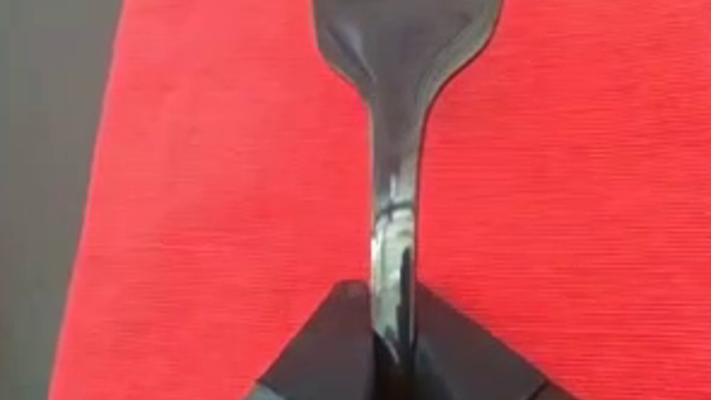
The range from the camera to the silver metal fork at (396, 1) is 10.0 cm.
The z-distance from the camera to the spot at pixel (671, 49) is 11.5 cm.
Relative to the camera, the spot at pixel (273, 15) sits at a depth of 12.9 cm.
